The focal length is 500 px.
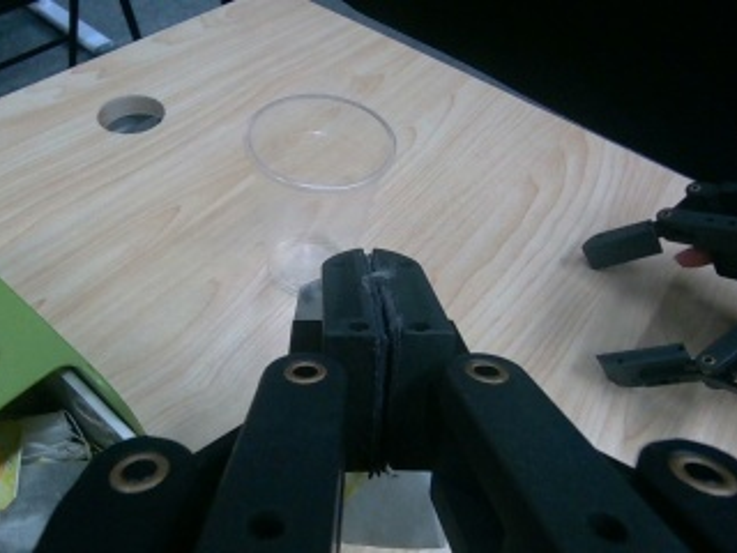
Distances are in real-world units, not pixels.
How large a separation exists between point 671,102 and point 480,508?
1.486m

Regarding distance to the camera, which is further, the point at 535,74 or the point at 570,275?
the point at 535,74

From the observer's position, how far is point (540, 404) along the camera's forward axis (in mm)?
69

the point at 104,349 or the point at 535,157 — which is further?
the point at 535,157

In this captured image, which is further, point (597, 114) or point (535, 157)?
point (597, 114)

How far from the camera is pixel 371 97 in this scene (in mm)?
427

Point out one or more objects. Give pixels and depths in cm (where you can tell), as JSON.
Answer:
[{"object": "thin white tea bag", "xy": [390, 519], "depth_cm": 9.2}, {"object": "clear plastic cup", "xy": [323, 144]}]

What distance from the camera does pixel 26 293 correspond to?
0.862 ft

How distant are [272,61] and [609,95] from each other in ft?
3.911

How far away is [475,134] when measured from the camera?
41.3cm

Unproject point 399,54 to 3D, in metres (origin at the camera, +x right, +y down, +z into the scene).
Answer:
(0.028, -0.211, 0.478)

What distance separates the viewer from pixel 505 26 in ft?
4.591

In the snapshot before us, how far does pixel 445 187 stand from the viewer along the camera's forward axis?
36.7 cm

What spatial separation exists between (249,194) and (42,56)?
1.533 m

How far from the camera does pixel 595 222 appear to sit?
36.8 cm

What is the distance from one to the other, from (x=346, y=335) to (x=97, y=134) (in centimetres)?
35.2

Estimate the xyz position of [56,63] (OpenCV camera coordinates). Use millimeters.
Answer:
(-924, -633, 1389)

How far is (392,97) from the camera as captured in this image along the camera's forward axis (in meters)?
0.431
